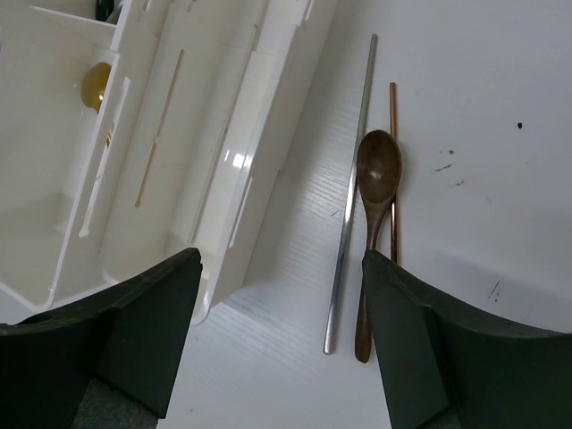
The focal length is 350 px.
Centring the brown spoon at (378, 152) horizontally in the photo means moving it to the left.
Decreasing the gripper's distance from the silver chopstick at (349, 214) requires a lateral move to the right.
